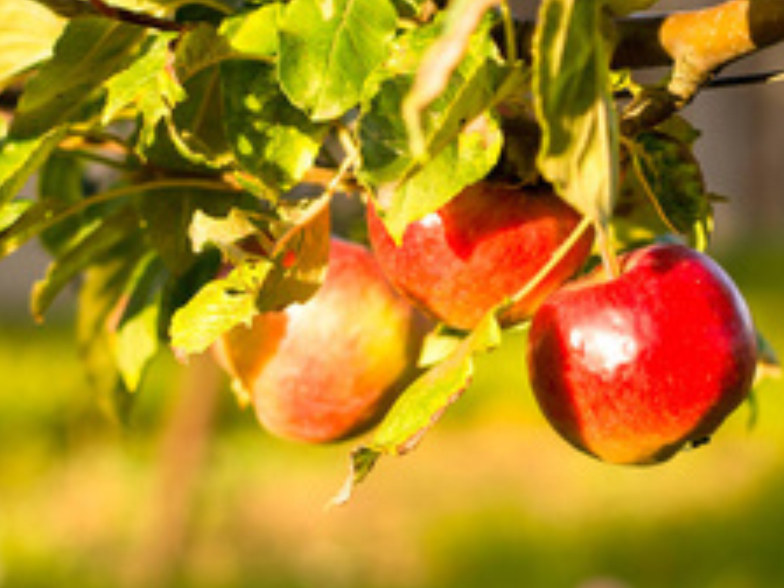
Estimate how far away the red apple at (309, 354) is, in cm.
76.6
